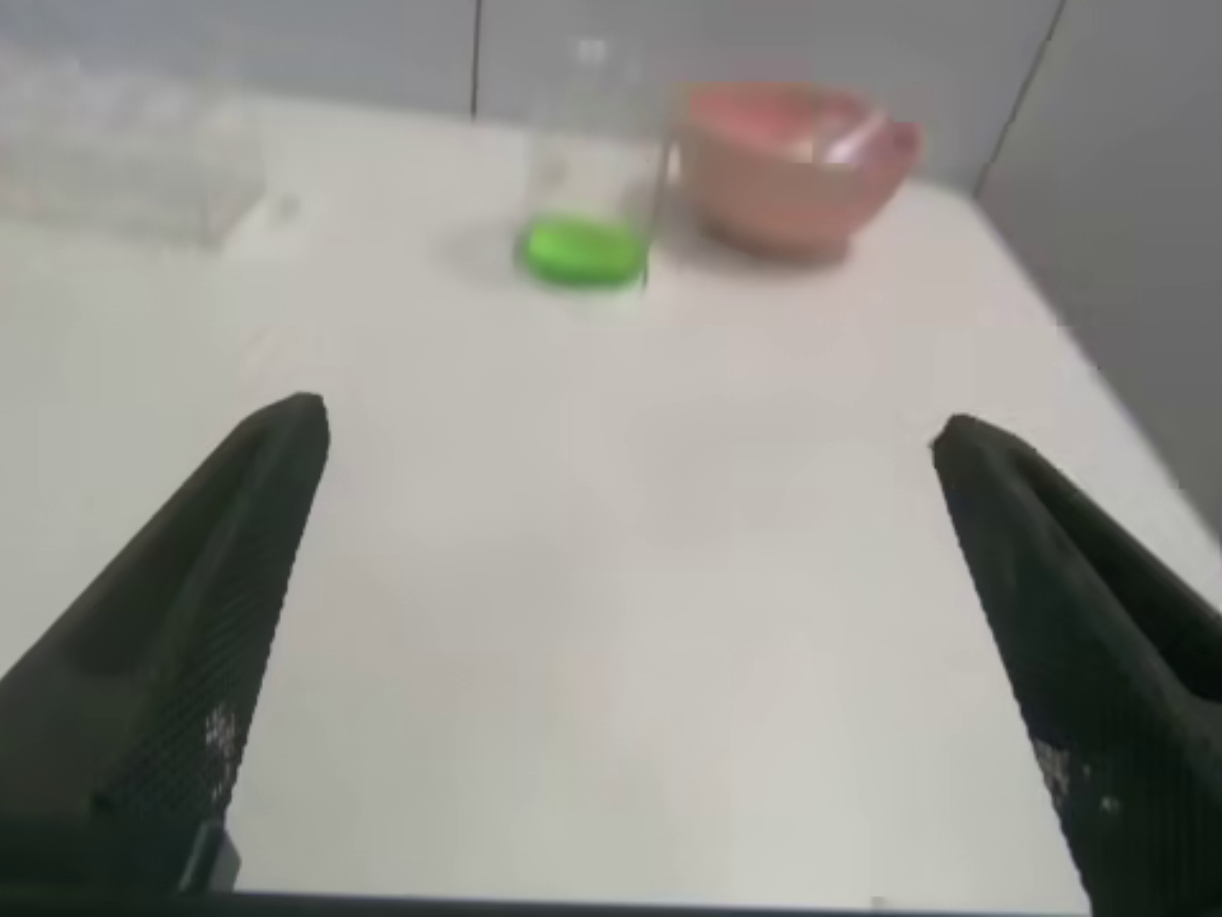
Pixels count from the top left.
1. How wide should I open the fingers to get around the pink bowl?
I'd estimate 127 mm.
